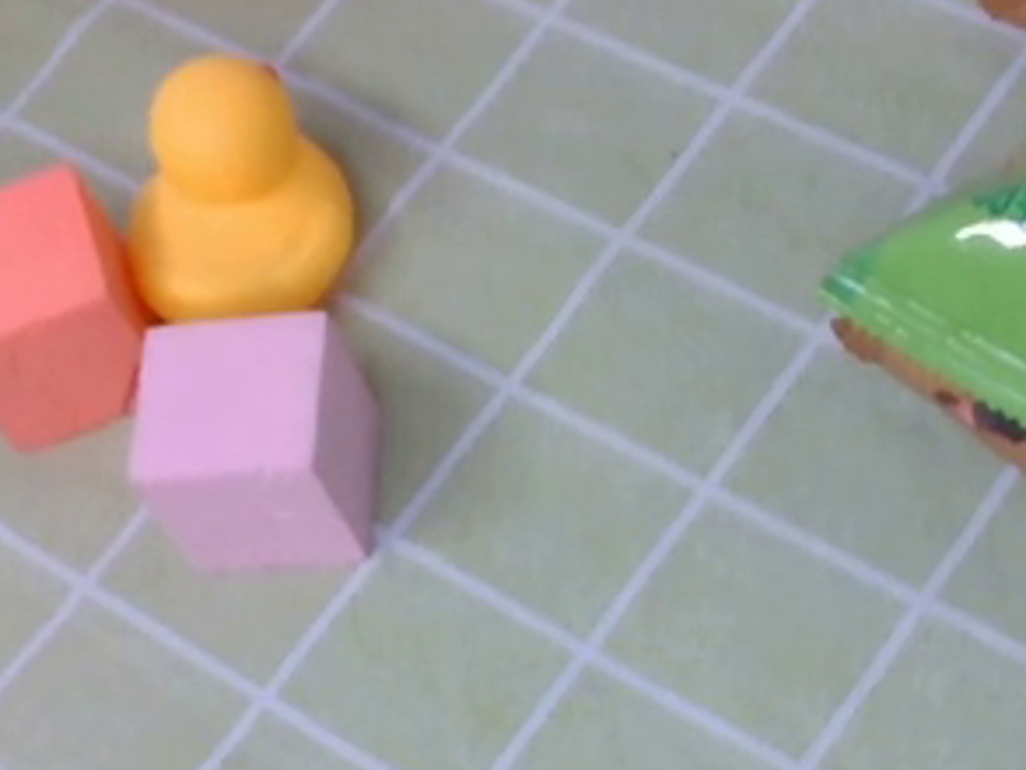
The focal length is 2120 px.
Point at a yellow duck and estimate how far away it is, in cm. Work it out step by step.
Location: (243, 225)
Opposite edges: (145, 189), (348, 189)
Size in pixels = 348 − 145 = 203 px
Real size ≈ 4.0 cm
Depth = focal length × real size / size in pixels = 2120 × 4.0 / 203 = 41.8 cm
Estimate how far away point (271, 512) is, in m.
0.397
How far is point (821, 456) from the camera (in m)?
0.405
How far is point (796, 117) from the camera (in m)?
0.439
